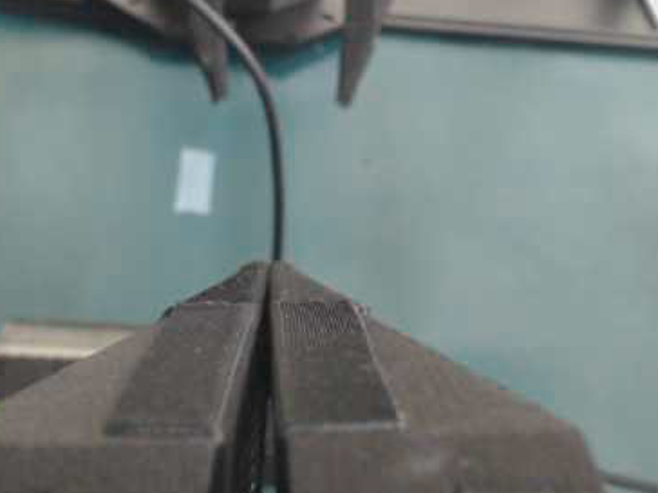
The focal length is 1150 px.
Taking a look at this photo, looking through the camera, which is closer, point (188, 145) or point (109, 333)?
point (109, 333)

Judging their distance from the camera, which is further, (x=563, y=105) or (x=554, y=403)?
(x=563, y=105)

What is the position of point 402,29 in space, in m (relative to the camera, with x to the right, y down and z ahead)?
(0.049, -0.145, 0.767)

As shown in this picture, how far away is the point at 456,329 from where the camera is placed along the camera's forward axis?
553mm

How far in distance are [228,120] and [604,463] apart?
294 millimetres

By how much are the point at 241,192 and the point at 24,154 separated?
119mm

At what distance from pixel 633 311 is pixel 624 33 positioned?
0.28 metres

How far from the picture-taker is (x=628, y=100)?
0.73m

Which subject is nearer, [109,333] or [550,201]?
[109,333]

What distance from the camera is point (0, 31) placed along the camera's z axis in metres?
0.71

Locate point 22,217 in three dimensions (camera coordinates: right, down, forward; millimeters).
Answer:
(-154, -15, 577)

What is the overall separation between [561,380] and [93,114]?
0.30 m

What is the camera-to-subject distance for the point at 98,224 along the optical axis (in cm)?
58.0

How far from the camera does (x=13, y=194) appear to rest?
0.59m

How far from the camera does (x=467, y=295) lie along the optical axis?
0.57 metres

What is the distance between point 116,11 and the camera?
2.373 feet

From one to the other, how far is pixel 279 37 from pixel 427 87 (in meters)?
0.10

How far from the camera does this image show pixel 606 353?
55.3cm

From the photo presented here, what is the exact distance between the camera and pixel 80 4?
2.414 ft

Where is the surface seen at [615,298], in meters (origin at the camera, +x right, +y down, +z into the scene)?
(0.145, 0.026, 0.584)

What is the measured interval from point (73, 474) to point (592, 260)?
54.9cm
